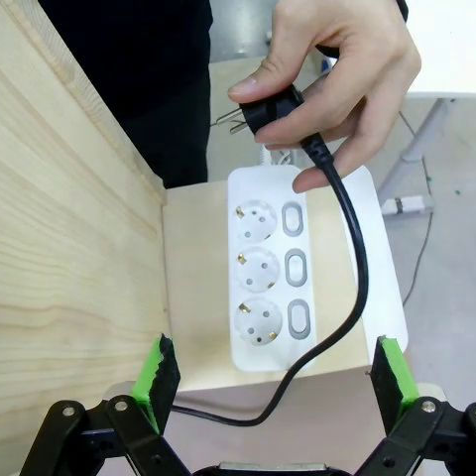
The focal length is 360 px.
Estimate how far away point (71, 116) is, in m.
0.169
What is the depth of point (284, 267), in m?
0.288
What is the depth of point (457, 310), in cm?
122.2
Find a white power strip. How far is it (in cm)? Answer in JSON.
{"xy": [272, 297], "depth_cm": 28.2}
